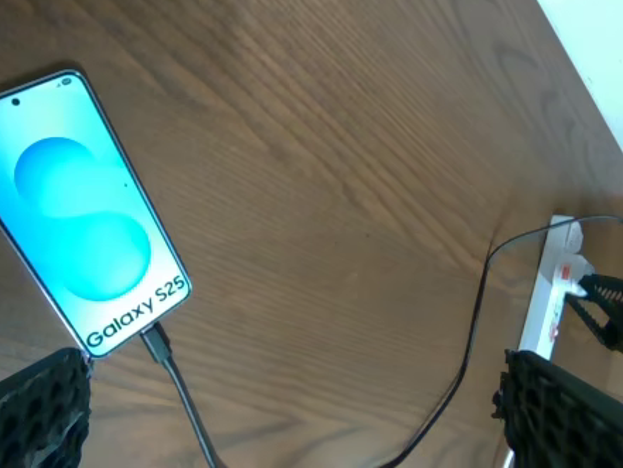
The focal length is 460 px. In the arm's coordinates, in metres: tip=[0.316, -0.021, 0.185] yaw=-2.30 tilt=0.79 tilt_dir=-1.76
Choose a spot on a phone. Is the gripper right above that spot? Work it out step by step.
Phone: pixel (30, 140)
Spot straight below the gripper: (55, 255)
Offset right in the image ≈ -0.010 m
Offset up in the image ≈ 0.058 m
Image right, in the arm's axes = (cos(yaw), sin(yaw)) = (cos(-2.30), sin(-2.30)) = (-0.666, -0.746)
Image up, in the arm's axes = (-sin(yaw), cos(yaw)) = (0.746, -0.666)
Move = offset right × image right + offset up × image up = -0.010 × (-0.666, -0.746) + 0.058 × (0.746, -0.666) = (0.050, -0.031) m
New position = tip + move = (0.316, -0.021) + (0.050, -0.031) = (0.366, -0.052) m
Length of the move = √(0.050² + (-0.031)²) = 0.059 m
Lined up (within 0.02 m)? 0.059 ≥ 0.02, so no
